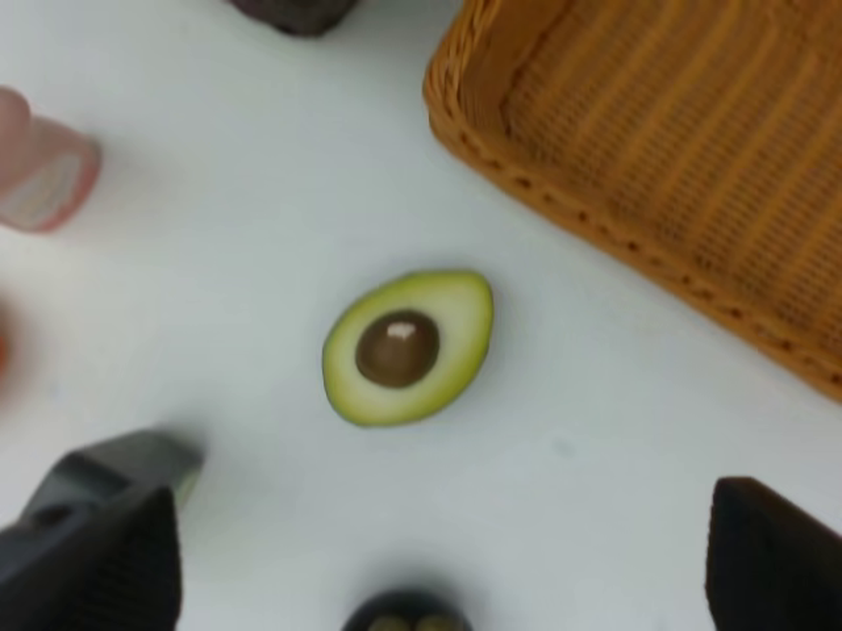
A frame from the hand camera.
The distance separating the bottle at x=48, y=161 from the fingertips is 294 mm.
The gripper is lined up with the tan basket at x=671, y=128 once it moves 123 mm right and 10 mm up.
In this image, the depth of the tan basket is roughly 398 mm.
